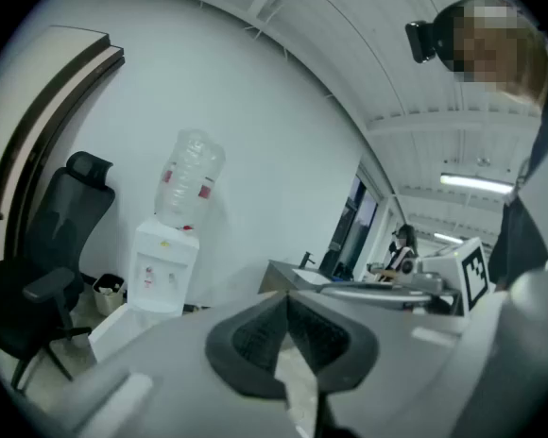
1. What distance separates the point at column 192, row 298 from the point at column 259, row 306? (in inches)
51.2 inches
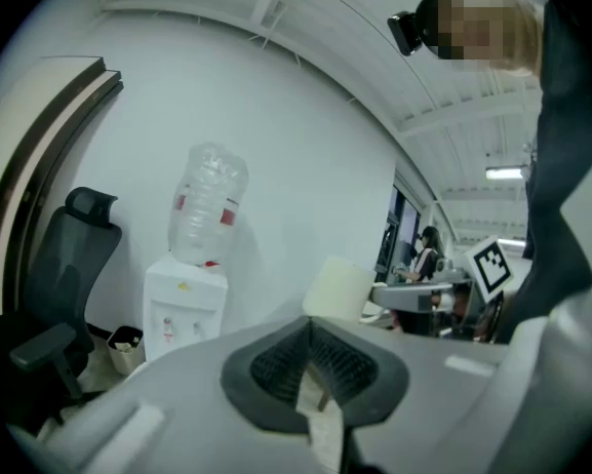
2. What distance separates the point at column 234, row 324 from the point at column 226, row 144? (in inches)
46.3 inches
